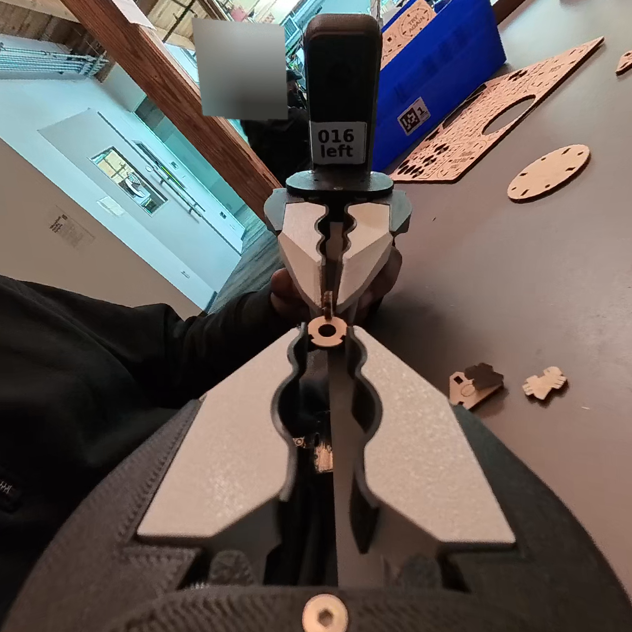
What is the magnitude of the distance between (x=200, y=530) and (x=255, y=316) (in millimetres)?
317

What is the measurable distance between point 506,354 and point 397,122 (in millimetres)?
484

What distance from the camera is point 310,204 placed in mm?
241

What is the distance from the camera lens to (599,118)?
28.7 centimetres

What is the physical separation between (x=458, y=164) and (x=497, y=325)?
0.834 ft

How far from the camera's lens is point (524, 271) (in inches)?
8.80

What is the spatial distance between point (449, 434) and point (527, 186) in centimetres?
26.6

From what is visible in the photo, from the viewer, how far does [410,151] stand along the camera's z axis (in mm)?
568

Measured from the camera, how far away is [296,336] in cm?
12.3

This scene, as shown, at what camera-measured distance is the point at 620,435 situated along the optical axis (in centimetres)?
12.6

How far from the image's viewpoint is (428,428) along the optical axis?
83 mm

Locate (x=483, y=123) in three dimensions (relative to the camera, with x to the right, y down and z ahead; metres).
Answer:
(0.185, -0.208, 0.437)

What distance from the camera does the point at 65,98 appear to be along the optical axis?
4811mm

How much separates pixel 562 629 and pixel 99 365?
37.4 cm

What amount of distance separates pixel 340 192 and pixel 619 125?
19.6 cm

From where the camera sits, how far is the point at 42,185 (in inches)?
151.03

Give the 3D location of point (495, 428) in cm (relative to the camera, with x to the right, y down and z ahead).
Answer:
(8.1, 5.1, 16.1)

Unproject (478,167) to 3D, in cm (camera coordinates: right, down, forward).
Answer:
(15.5, -13.8, 37.3)
